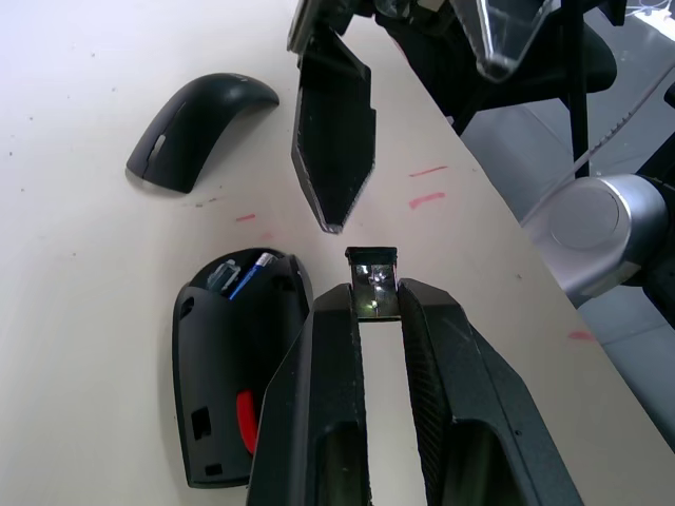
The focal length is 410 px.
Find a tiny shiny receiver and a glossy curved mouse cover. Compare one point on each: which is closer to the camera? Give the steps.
Tiny shiny receiver: pixel (374, 285), depth ≈ 10.0 cm
Glossy curved mouse cover: pixel (196, 128), depth ≈ 24.8 cm
Compare the depths: 10.0 < 24.8
Answer: tiny shiny receiver
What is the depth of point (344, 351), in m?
0.07
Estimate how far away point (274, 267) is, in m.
0.18
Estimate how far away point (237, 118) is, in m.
0.28
